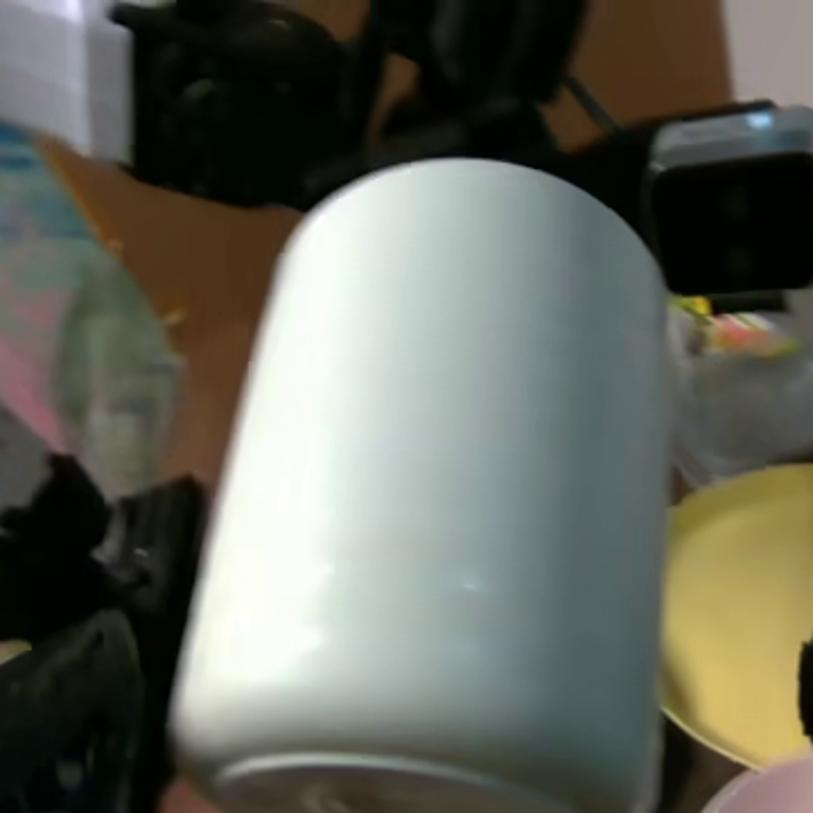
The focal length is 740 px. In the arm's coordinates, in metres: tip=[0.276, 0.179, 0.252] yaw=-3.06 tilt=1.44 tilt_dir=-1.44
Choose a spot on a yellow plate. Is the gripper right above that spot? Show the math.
Yellow plate: pixel (798, 538)
Going straight down, the gripper lands at: (456, 672)
Offset right in the picture ~ 0.106 m
Offset up in the picture ~ 0.238 m
Picture right, in the arm's axes = (cos(yaw), sin(yaw)) = (cos(-3.06), sin(-3.06)) = (-0.997, -0.082)
Picture up, in the arm's axes = (-sin(yaw), cos(yaw)) = (0.082, -0.997)
Move = offset right * picture right + offset up * picture up = 0.106 * (-0.997, -0.082) + 0.238 * (0.082, -0.997) = (-0.086, -0.246) m
Target = tip + move = (0.276, 0.179) + (-0.086, -0.246) = (0.190, -0.067) m
Distance to move = sqrt((-0.086)**2 + (-0.246)**2) = 0.261 m
Lined up (within 0.02 m)? 0.261 >= 0.02, so no
